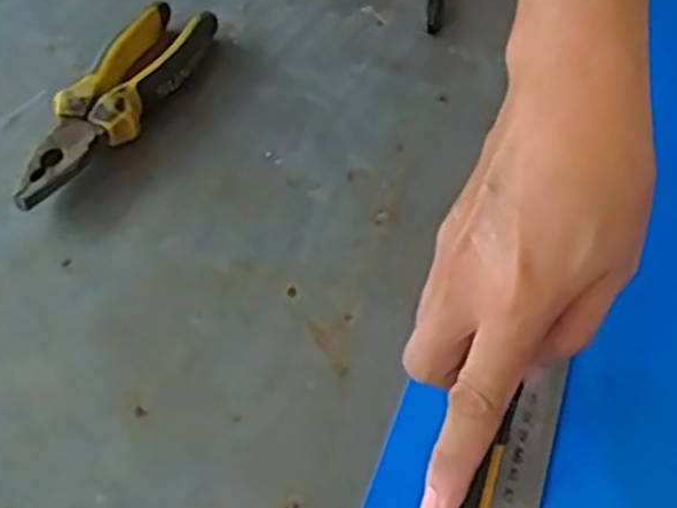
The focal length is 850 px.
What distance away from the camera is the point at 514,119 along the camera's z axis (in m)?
0.334

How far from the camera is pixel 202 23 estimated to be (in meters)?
0.578

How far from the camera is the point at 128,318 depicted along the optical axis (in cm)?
45.8

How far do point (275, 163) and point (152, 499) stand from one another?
8.28 inches

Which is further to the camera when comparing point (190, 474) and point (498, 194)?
point (190, 474)

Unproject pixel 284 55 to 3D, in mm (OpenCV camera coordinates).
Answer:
(-37, -140, 592)

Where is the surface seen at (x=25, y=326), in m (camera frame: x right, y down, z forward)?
(-0.153, 0.033, 0.455)

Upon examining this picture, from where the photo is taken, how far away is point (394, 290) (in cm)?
46.1

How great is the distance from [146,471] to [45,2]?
37.8 cm

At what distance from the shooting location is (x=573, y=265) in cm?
31.3

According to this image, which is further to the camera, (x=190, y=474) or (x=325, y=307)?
(x=325, y=307)

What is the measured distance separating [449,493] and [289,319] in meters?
0.147

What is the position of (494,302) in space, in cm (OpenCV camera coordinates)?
(5.9, 1.7, 32.1)

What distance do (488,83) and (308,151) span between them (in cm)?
13.3

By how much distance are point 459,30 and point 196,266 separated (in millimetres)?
272

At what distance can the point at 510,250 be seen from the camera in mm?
319

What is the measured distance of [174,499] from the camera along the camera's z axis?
0.396m

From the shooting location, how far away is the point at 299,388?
1.409 ft

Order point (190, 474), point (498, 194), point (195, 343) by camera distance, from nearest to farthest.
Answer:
point (498, 194) → point (190, 474) → point (195, 343)

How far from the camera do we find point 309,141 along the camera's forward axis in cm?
53.9

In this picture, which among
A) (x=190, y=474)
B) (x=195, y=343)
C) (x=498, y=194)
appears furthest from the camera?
(x=195, y=343)

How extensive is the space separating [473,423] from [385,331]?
12.0cm
